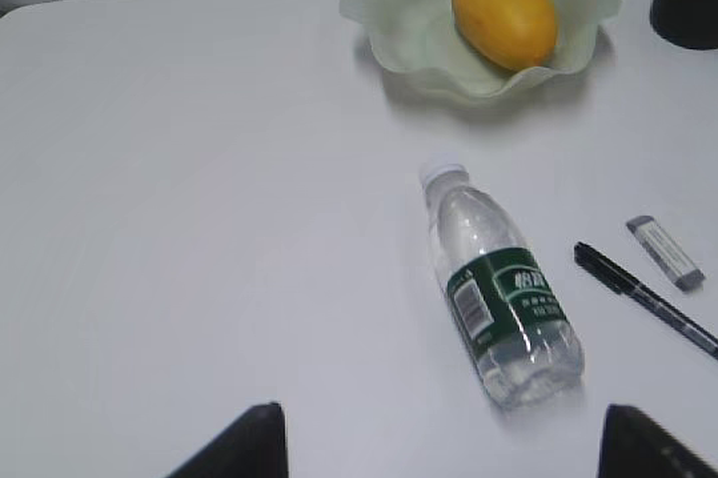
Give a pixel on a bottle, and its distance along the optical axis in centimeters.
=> 505,302, 34.9 cm
